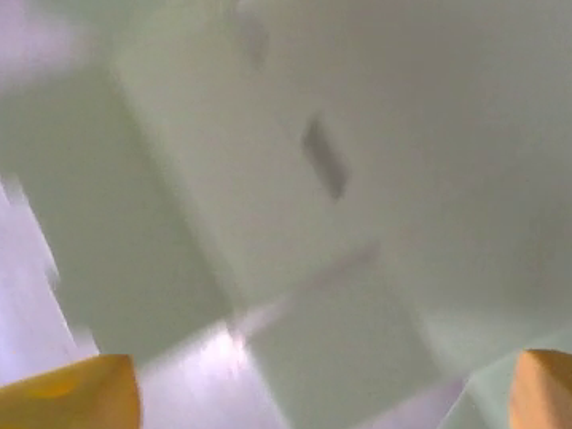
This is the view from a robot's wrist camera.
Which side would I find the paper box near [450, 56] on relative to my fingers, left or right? Right
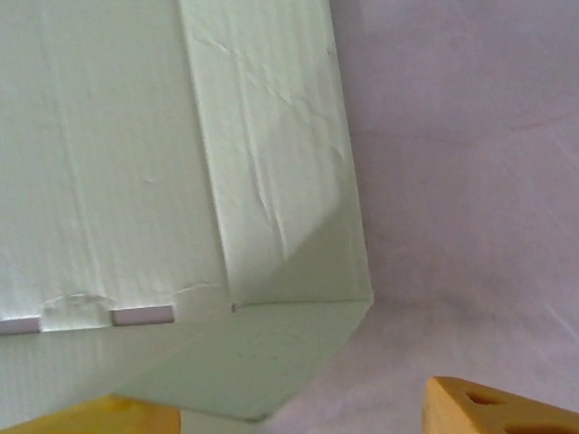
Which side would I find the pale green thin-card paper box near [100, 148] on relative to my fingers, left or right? Left
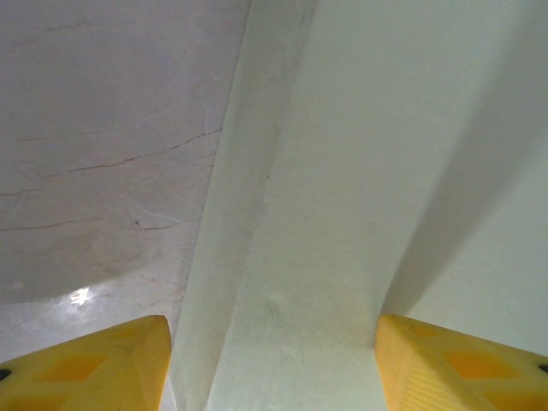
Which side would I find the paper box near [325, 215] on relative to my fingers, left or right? Right
